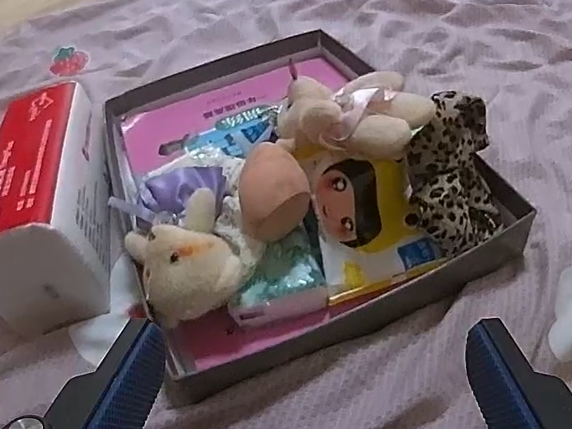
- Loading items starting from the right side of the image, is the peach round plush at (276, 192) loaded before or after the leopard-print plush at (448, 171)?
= after
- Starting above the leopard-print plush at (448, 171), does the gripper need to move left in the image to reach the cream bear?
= yes
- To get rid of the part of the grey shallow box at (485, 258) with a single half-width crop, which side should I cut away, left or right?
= right
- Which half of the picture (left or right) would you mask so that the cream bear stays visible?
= right
